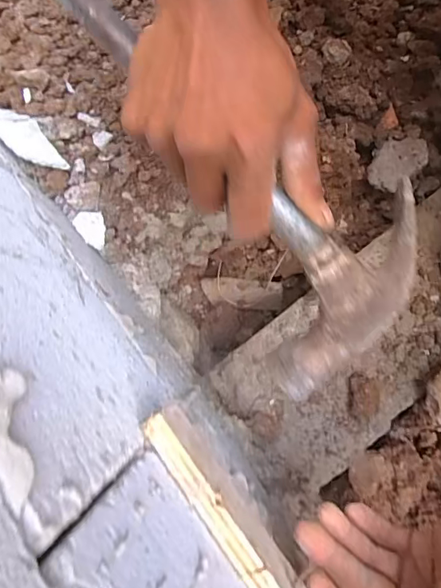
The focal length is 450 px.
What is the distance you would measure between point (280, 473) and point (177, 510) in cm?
25.1

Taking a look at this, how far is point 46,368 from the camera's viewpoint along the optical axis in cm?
23.1

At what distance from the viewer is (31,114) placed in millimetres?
407

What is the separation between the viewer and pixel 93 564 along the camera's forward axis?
181mm

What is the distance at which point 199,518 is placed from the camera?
0.271 metres

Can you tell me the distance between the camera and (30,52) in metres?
0.423

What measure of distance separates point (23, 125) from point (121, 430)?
11.60 inches

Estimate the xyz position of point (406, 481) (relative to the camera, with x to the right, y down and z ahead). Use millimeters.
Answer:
(191, 168, 483)

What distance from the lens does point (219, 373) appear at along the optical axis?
51.5cm

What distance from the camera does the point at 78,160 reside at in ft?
1.380

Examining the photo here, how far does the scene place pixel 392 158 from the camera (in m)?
0.462

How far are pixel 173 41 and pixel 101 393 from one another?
0.184 m

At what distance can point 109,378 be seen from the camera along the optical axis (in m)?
0.287

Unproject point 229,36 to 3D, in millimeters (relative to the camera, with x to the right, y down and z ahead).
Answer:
(5, -124, 187)

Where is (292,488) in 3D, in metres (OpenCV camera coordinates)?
(0.076, 0.166, 0.482)
